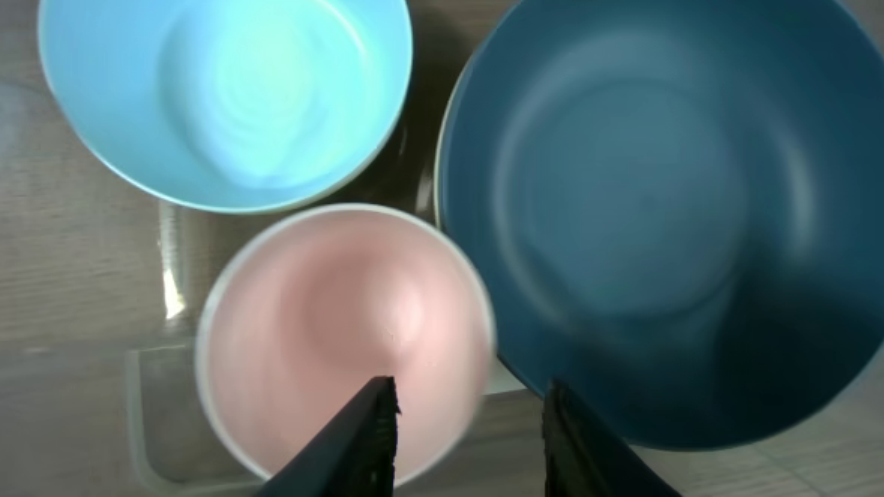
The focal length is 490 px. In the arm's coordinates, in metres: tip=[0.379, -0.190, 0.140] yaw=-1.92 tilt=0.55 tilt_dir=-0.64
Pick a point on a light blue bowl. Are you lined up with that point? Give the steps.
Light blue bowl: pixel (227, 60)
Where the gripper would land: (418, 314)
Error right in the image: about -0.085 m
Error up in the image: about 0.110 m
Image right, in the arm's axes = (cos(yaw), sin(yaw)) = (cos(-1.92), sin(-1.92)) = (-0.342, -0.940)
Image up, in the arm's axes = (-sin(yaw), cos(yaw)) = (0.940, -0.342)
Move = error right * image right + error up * image up = -0.085 * (-0.342, -0.940) + 0.110 * (0.940, -0.342) = (0.132, 0.042) m
Goal = tip + move = (0.379, -0.190) + (0.132, 0.042) = (0.511, -0.148) m
Distance to move = sqrt(0.132^2 + 0.042^2) = 0.139 m
Lined up (within 0.02 m)? 0.139 >= 0.02, so no
